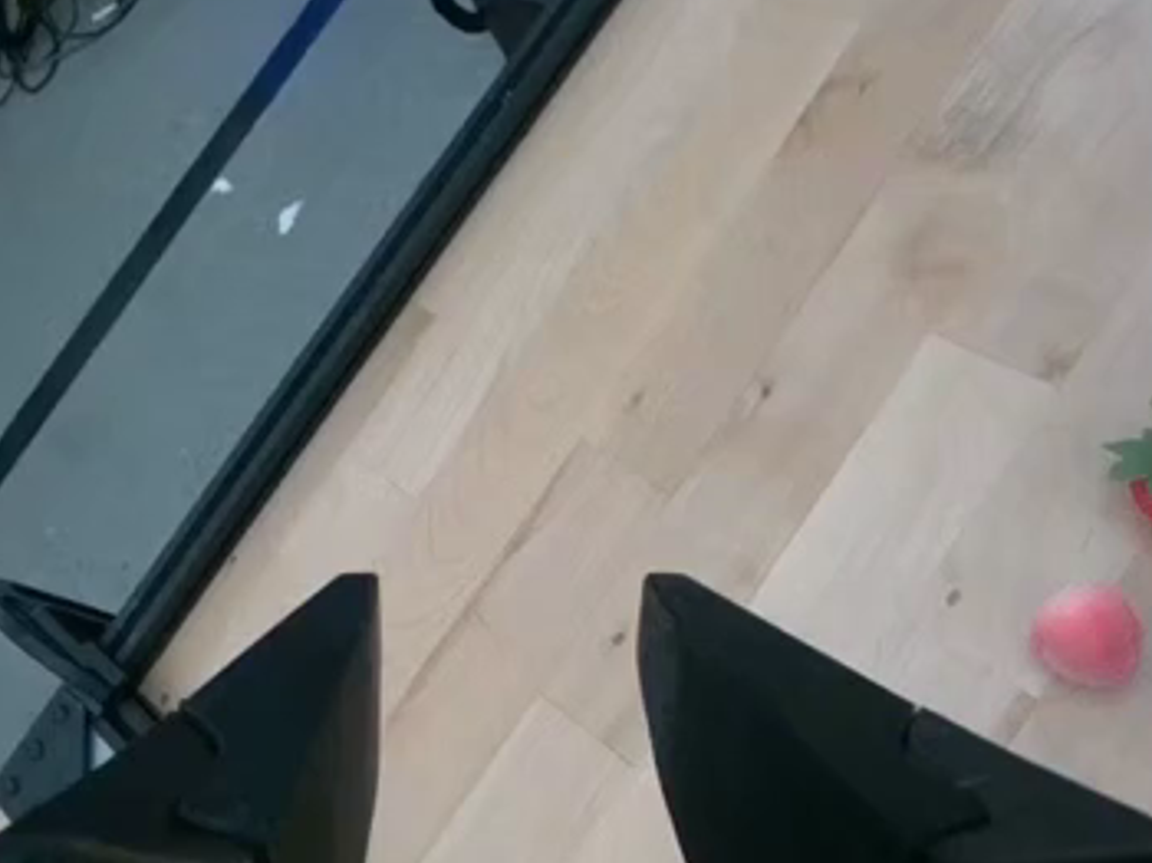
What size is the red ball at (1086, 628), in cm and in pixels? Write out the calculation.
True size ≈ 3.1 cm
Endpoints: (1086, 587), (1086, 686)
Size in pixels = 686 - 587 = 99 px
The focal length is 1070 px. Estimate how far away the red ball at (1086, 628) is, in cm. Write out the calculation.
Depth = focal length × true size / size in pixels = 1070 × 3.1 / 99 = 33.5 cm
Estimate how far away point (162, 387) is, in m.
1.720
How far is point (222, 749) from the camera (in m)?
0.068
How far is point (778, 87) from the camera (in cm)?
45.9
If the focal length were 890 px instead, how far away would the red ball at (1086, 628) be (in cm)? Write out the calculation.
Depth = focal length × true size / size in pixels = 890 × 3.1 / 99 = 27.9 cm
